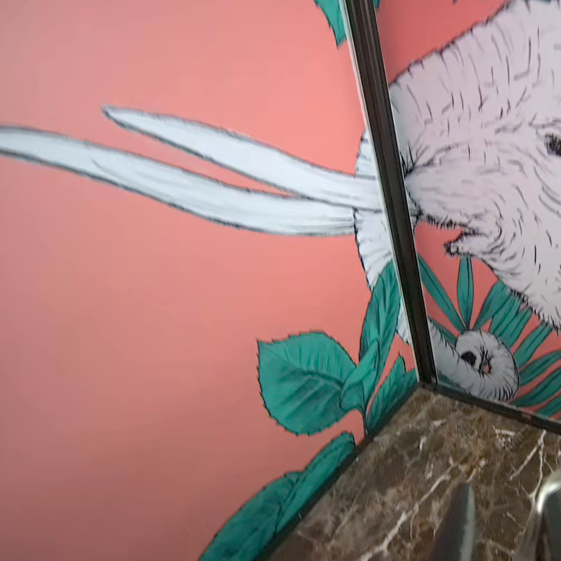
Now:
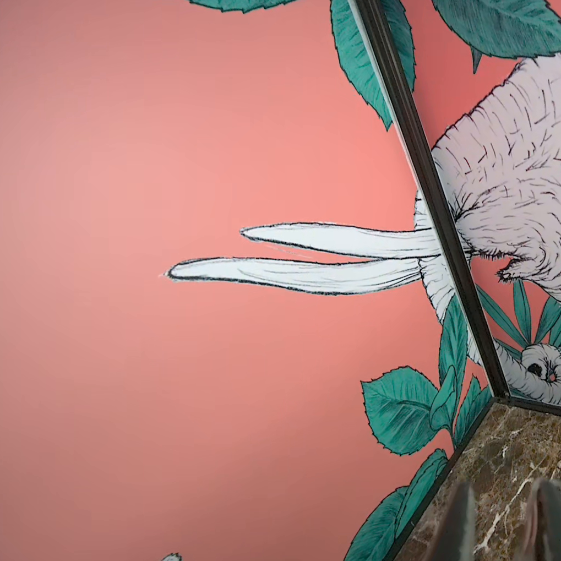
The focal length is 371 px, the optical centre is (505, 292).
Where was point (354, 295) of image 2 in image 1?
[264, 234]
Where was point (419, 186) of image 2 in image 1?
[368, 124]
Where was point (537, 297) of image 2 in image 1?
[484, 278]
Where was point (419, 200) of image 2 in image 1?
[365, 141]
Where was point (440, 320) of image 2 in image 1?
[370, 286]
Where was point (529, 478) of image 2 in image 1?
[446, 475]
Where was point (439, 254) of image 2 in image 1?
[379, 210]
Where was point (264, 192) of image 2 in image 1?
[150, 68]
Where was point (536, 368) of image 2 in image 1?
[470, 356]
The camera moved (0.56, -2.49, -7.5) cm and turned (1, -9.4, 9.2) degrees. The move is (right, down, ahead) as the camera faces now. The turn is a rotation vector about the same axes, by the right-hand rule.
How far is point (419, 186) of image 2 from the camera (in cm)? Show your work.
In image 1: (368, 124)
Lens distortion: small, but non-square pixels can throw off triangulation
Estimated depth ~ 75.7 cm
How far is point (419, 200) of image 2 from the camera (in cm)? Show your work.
In image 1: (365, 141)
Lens distortion: small, but non-square pixels can throw off triangulation
Estimated depth ~ 75.7 cm
